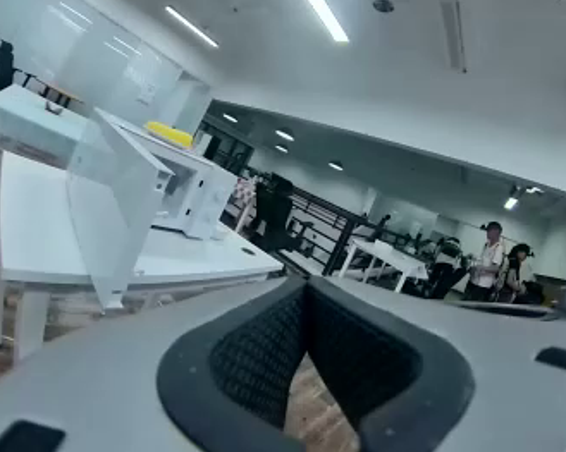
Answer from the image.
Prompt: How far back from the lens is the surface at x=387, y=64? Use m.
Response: About 3.08 meters

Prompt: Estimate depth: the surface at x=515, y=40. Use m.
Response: About 1.67 meters

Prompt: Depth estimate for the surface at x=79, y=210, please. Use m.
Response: About 0.53 meters

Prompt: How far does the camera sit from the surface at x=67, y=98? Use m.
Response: About 3.47 meters

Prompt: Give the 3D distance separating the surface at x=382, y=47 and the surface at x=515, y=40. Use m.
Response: About 1.90 meters

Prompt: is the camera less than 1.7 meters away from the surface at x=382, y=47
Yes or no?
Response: No

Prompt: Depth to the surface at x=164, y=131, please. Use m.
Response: About 0.75 meters

